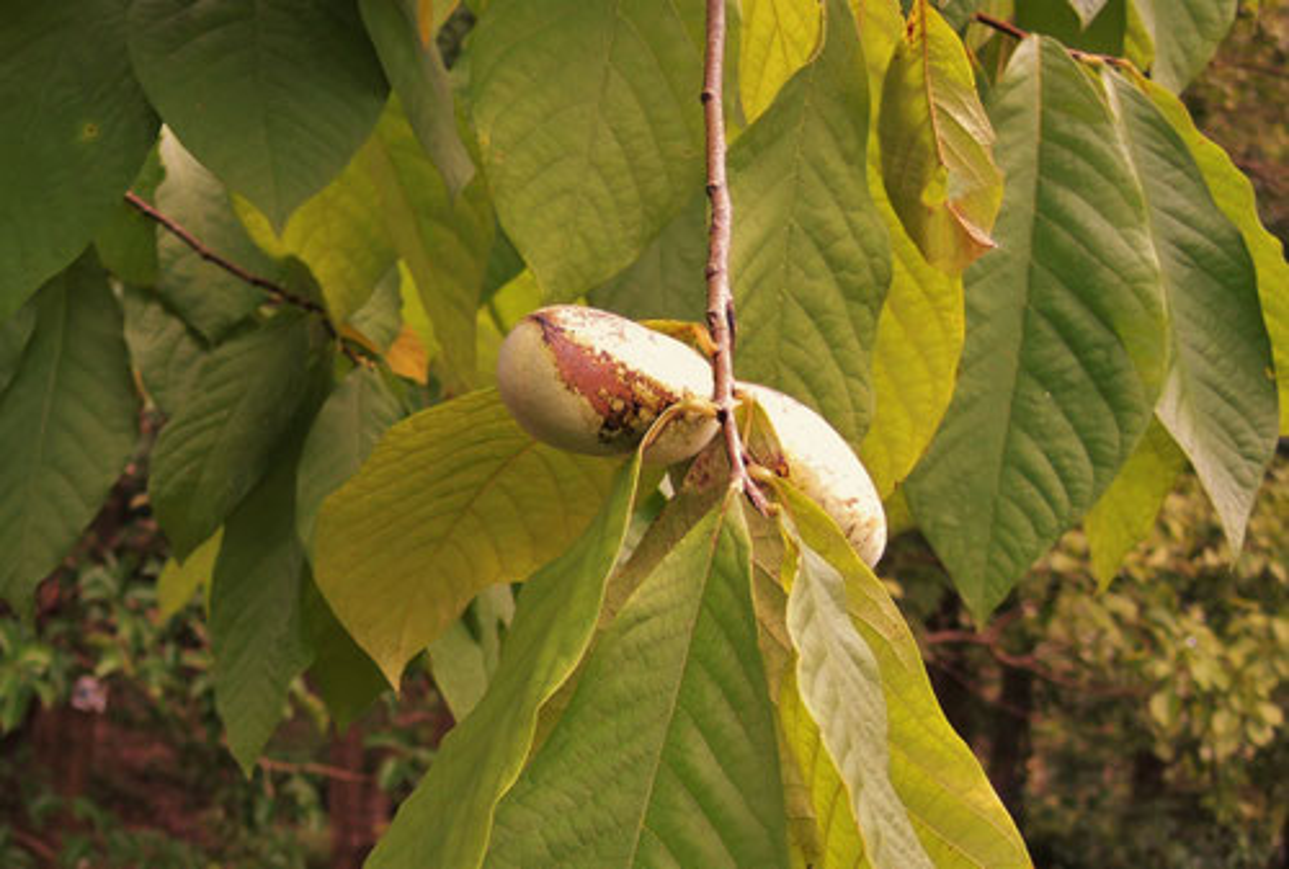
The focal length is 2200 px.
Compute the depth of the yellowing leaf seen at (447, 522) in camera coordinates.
86 cm
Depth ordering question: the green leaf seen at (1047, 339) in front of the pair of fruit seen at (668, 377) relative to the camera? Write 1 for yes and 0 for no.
0
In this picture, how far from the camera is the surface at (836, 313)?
85 cm
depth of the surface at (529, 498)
85 cm
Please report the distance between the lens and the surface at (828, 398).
85 cm
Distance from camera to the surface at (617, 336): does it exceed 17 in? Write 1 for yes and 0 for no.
1
